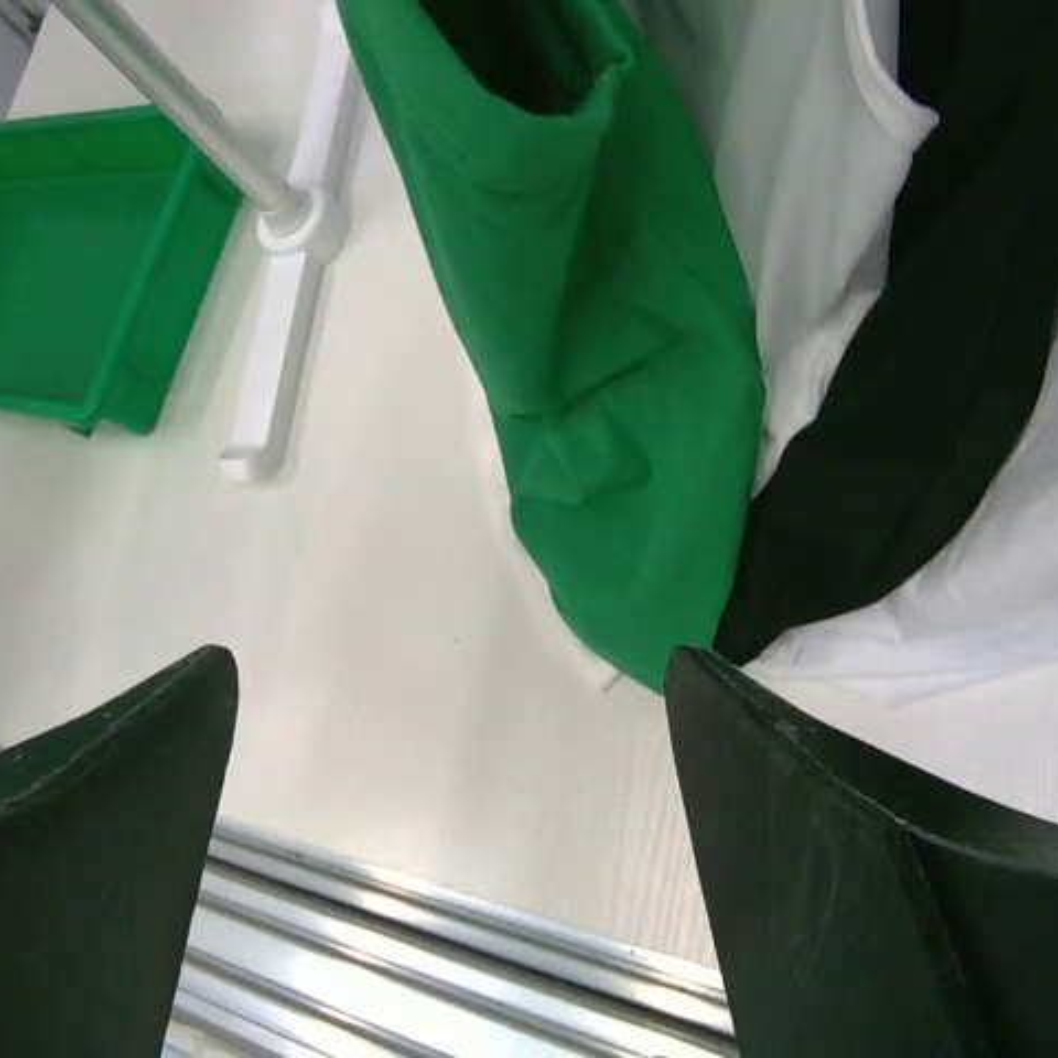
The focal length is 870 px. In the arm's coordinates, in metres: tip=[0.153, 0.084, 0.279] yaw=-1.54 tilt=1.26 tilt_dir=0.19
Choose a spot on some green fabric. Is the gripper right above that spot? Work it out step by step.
Green fabric: pixel (538, 126)
Spot straight below the gripper: (721, 777)
Error right in the image: about 0.016 m (measured in the arm's xy plane; from this camera angle, the point appears left of the landing spot)
Error up in the image: about 0.121 m
Image right, in the arm's axes = (cos(yaw), sin(yaw)) = (cos(-1.54), sin(-1.54)) = (0.031, -1.000)
Image up, in the arm's axes = (-sin(yaw), cos(yaw)) = (1.000, 0.031)
Move = error right * image right + error up * image up = 0.016 * (0.031, -1.000) + 0.121 * (1.000, 0.031) = (0.121, -0.012) m
Goal = tip + move = (0.153, 0.084) + (0.121, -0.012) = (0.274, 0.072) m
Length of the move = sqrt(0.121^2 + (-0.012)^2) = 0.122 m
Lined up (within 0.02 m)? 0.122 >= 0.02, so no
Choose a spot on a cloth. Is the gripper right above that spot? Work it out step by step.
Cloth: pixel (876, 486)
Spot straight below the gripper: (721, 777)
Error right in the image: about 0.078 m
Error up in the image: about 0.085 m
Image right, in the arm's axes = (cos(yaw), sin(yaw)) = (cos(-1.54), sin(-1.54)) = (0.031, -1.000)
Image up, in the arm's axes = (-sin(yaw), cos(yaw)) = (1.000, 0.031)
Move = error right * image right + error up * image up = 0.078 * (0.031, -1.000) + 0.085 * (1.000, 0.031) = (0.087, -0.075) m
Goal = tip + move = (0.153, 0.084) + (0.087, -0.075) = (0.240, 0.009) m
Length of the move = sqrt(0.087^2 + (-0.075)^2) = 0.115 m
Lined up (within 0.02 m)? 0.115 >= 0.02, so no
